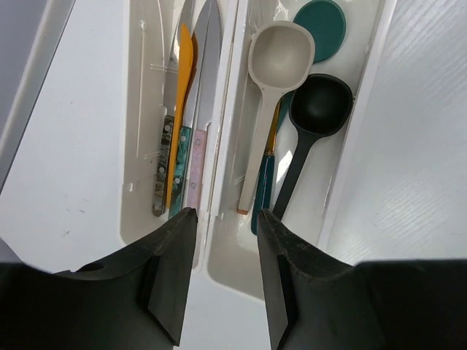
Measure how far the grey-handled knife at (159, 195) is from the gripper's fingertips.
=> 18 cm
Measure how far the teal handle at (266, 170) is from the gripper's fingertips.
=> 12 cm
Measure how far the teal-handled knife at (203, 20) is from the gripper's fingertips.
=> 20 cm
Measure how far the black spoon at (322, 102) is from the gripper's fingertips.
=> 13 cm
